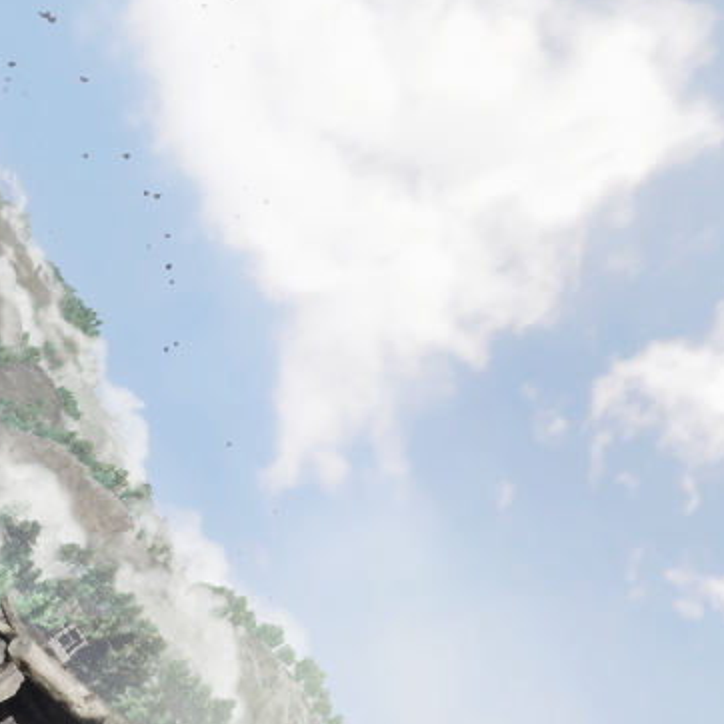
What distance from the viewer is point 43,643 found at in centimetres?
3496

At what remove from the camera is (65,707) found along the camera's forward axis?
9384 millimetres

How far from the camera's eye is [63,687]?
30.9ft

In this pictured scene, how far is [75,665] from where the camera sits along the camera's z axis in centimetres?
7393

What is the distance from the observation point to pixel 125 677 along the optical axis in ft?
241
